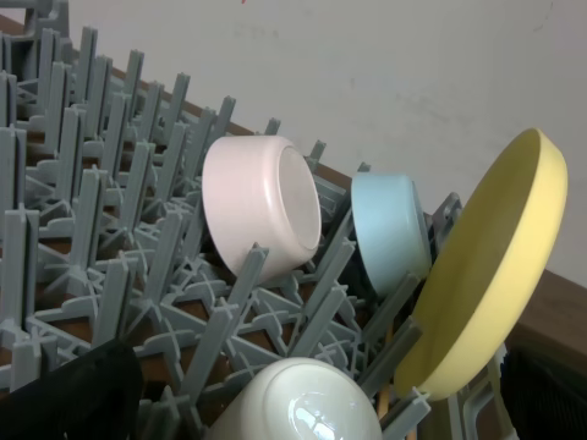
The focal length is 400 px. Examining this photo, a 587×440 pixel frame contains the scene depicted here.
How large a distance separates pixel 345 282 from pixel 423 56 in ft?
1.119

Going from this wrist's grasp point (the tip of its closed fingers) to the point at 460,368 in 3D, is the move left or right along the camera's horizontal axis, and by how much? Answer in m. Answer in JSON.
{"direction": "right", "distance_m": 0.072}

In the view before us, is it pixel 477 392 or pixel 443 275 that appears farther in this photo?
pixel 443 275

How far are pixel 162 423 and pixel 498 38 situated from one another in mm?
554

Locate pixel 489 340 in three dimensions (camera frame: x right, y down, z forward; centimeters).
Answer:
(8.8, 5.4, 17.2)

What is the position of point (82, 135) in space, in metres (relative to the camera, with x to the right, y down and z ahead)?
(-0.152, -0.062, 0.297)

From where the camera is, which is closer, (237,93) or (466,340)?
(466,340)

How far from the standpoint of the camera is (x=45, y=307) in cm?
25.1

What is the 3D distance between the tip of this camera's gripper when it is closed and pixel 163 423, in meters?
0.169

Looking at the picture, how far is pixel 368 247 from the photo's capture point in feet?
1.031

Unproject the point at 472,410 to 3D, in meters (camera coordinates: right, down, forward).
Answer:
(0.107, 0.113, 0.227)

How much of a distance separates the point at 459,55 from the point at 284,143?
0.351 m

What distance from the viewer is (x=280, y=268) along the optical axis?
28.6 cm

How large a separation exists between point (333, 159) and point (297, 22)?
19.9cm

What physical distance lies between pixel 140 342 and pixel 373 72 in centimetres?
45.2

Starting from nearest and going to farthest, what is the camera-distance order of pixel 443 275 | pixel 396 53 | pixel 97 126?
pixel 443 275 < pixel 97 126 < pixel 396 53

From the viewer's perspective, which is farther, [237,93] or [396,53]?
[237,93]

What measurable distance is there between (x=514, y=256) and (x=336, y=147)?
1.495 feet

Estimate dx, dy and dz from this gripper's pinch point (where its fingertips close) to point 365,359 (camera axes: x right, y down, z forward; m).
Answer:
(0.050, 0.075, 0.209)

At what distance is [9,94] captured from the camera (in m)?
0.294

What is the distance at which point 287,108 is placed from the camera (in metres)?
0.589

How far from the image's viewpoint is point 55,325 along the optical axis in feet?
0.804

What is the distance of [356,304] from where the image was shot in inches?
13.84

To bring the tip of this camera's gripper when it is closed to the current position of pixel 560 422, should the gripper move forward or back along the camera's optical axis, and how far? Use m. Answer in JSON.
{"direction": "back", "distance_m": 0.024}

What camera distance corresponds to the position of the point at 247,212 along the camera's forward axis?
263mm

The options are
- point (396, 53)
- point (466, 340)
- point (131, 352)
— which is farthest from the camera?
point (396, 53)

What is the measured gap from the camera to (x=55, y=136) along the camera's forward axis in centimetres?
36.4
